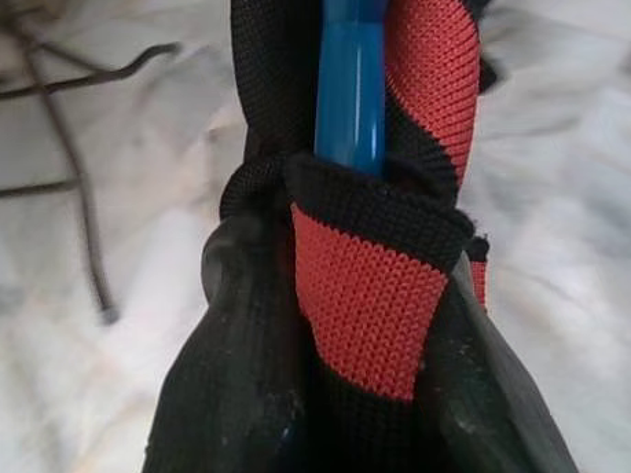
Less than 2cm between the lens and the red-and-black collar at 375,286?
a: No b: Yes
a
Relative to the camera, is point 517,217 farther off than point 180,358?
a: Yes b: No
a
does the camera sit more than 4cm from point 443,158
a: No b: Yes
b
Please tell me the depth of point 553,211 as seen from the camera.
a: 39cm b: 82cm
b
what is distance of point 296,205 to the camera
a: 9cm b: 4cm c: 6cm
c
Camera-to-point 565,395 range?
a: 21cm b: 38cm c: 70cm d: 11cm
c
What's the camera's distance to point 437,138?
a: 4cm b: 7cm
b
